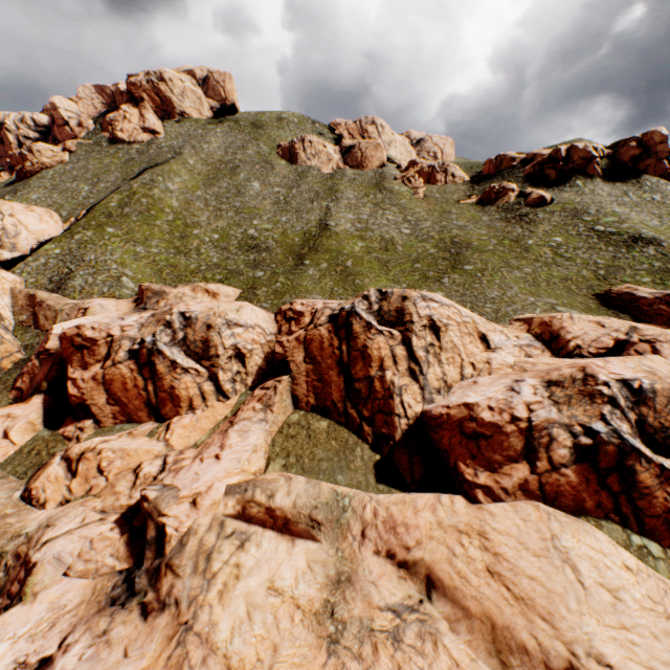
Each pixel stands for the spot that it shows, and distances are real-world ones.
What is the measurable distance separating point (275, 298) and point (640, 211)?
174 feet

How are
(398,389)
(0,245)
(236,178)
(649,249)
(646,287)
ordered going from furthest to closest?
(236,178) → (0,245) → (649,249) → (646,287) → (398,389)

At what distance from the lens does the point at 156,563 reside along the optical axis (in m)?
15.9

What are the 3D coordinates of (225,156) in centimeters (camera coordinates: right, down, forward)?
(-2439, -3979, 7469)

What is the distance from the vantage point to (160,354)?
25.9m

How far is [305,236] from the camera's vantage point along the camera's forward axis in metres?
52.2

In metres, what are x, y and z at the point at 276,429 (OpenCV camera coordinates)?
(-4.24, 6.92, 24.45)

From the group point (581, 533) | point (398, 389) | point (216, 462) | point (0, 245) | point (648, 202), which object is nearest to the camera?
point (581, 533)

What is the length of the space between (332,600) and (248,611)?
11.4 ft

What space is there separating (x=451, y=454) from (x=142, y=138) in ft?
312

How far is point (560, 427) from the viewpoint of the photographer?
17.9 metres

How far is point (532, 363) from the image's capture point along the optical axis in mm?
25234

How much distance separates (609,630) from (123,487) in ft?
83.0

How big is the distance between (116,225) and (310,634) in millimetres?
56484

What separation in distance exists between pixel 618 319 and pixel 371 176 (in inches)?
2102

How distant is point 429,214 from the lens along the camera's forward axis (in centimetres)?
5806

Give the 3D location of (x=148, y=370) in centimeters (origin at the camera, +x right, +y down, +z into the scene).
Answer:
(-1456, 273, 2609)

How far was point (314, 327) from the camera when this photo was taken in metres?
27.9

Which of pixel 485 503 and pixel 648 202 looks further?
pixel 648 202

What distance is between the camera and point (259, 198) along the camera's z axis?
208 feet

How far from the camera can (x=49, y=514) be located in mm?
20281

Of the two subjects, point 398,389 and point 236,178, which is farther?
point 236,178

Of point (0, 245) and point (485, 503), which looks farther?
point (0, 245)
